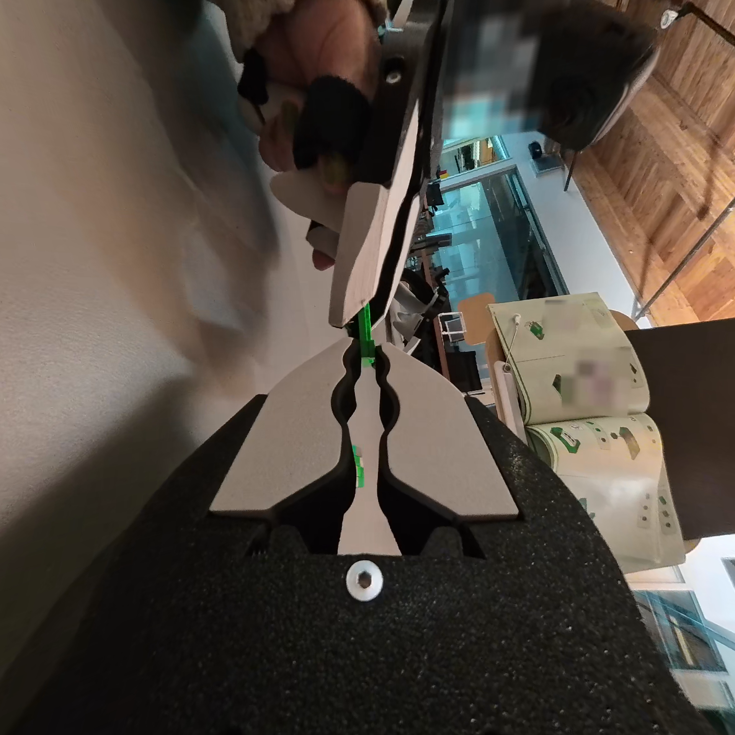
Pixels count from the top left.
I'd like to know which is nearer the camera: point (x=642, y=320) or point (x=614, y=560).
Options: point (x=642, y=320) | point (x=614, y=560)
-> point (x=614, y=560)
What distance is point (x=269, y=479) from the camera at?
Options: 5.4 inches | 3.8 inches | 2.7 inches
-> 2.7 inches
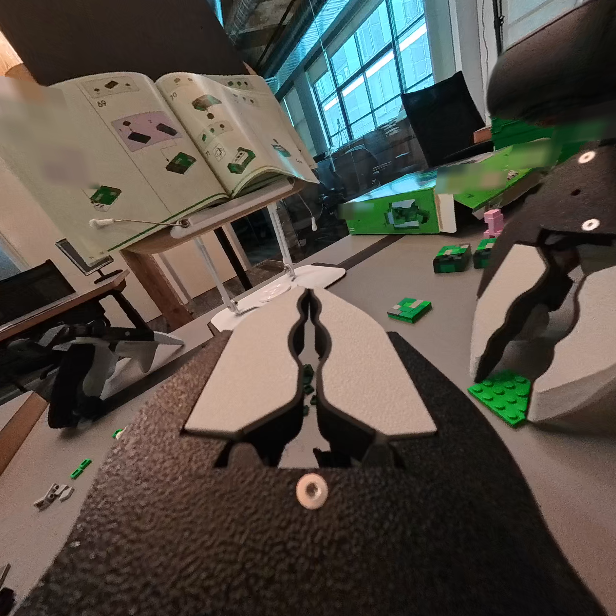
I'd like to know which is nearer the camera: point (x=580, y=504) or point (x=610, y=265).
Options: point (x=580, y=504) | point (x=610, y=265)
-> point (x=580, y=504)
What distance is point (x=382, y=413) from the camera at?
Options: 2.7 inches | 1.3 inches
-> 2.7 inches
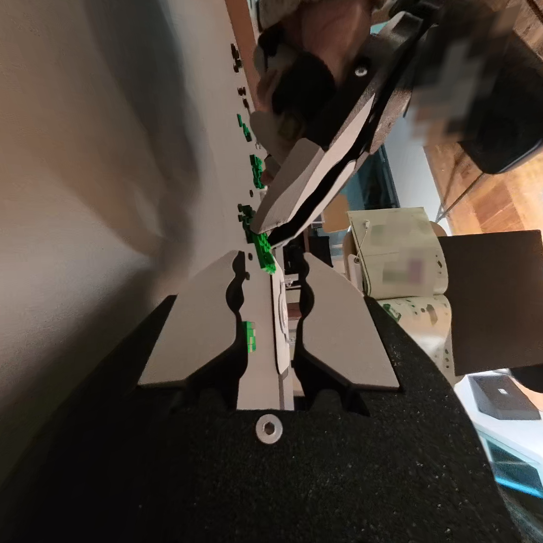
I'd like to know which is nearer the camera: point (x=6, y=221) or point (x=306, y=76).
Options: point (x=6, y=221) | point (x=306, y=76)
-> point (x=6, y=221)
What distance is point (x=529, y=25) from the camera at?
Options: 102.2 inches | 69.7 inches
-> 102.2 inches
